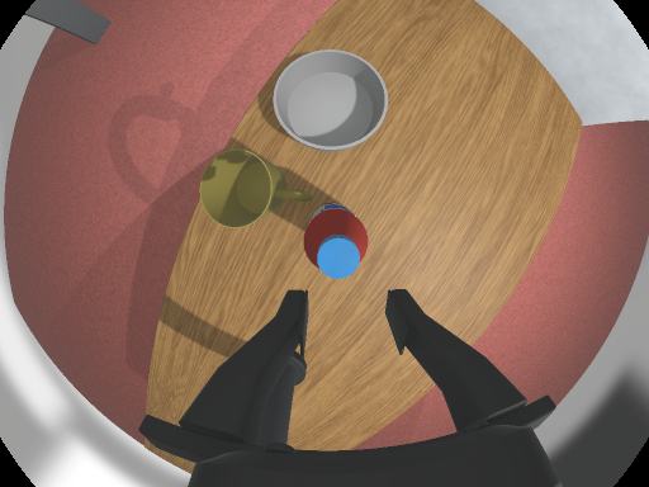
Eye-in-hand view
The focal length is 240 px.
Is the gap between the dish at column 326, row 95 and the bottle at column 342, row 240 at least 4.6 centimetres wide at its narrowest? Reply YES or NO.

YES

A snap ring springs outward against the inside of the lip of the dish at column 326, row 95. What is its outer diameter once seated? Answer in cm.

12.9

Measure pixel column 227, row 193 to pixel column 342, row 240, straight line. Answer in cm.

19.5

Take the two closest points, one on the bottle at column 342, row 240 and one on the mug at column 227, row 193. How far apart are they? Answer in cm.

1.4

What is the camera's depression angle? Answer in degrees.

77

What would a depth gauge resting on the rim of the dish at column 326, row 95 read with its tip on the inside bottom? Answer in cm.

4.8

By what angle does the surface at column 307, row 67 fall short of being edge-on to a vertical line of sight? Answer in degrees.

7

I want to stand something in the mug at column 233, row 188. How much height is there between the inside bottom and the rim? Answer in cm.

9.6

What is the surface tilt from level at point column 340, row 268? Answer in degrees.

0

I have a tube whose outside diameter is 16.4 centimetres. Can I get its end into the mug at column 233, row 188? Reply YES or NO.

NO

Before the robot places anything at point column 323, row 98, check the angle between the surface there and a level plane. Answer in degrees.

0

